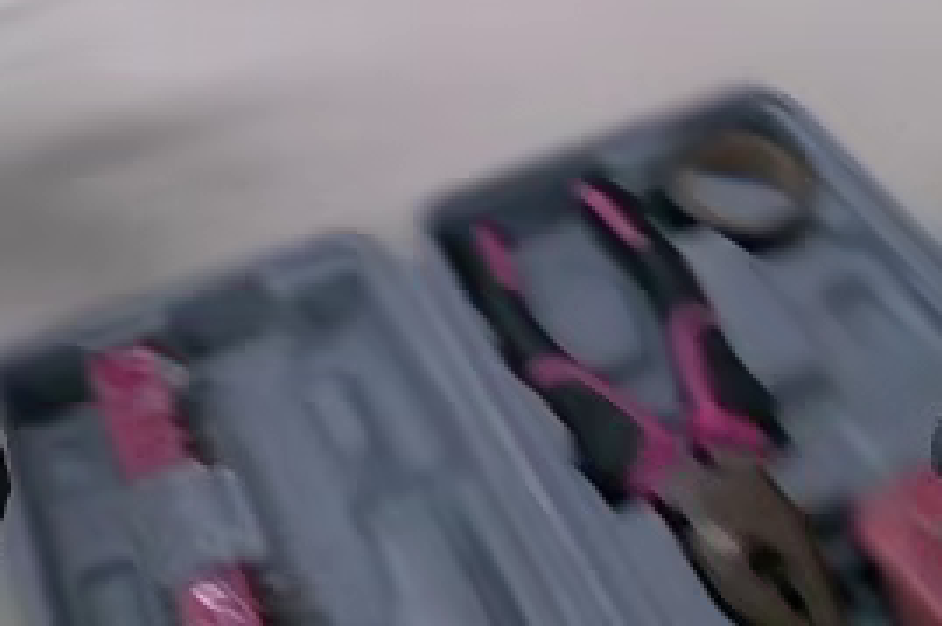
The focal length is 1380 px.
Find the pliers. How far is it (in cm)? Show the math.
Position in the image: (702, 466)
Endpoints: (602, 490), (757, 382)
Size in the image = sqrt((757 - 602)^2 + (490 - 382)^2) = 189 px
Actual size: about 4.7 cm
Distance from the camera = focal length * actual size / size in the image = 1380 * 4.7 / 189 = 34.3 cm
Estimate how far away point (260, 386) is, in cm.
36.6
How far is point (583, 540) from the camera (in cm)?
31.7
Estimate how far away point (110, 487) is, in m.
0.346
